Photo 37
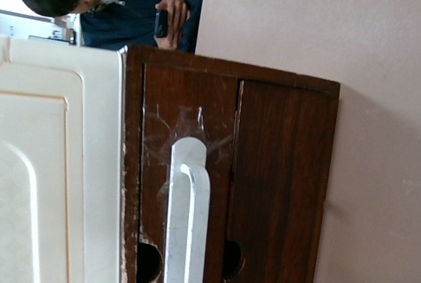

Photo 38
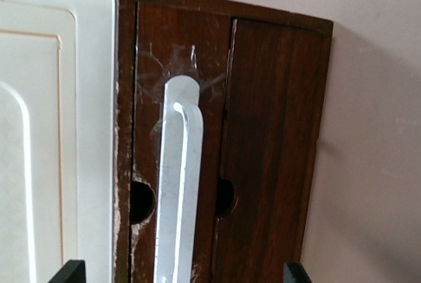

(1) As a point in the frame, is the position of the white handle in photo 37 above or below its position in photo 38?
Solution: below
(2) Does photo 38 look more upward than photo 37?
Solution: no
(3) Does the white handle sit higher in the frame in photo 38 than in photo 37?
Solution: yes
